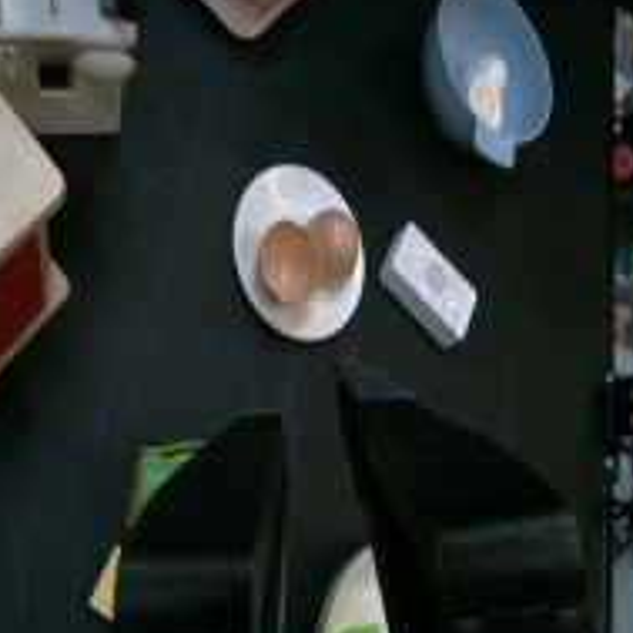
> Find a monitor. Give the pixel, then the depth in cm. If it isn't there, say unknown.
unknown
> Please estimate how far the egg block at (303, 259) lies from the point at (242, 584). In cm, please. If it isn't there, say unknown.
32.3
